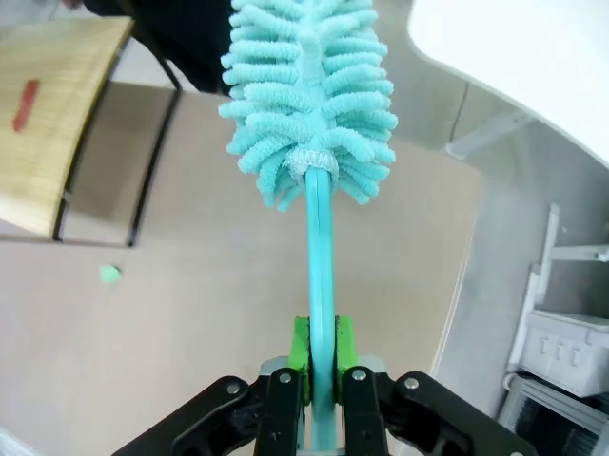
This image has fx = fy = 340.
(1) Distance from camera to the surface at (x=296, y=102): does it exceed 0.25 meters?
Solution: no
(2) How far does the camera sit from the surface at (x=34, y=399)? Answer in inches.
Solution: Roughly 14 inches from the viewpoint.
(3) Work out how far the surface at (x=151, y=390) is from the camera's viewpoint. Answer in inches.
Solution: The camera is 15 inches from the surface at (x=151, y=390).
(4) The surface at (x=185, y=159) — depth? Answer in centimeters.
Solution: 38 centimeters from the camera.
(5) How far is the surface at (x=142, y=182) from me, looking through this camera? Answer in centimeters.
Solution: It's 38 centimeters away.
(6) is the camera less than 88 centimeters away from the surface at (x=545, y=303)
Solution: no
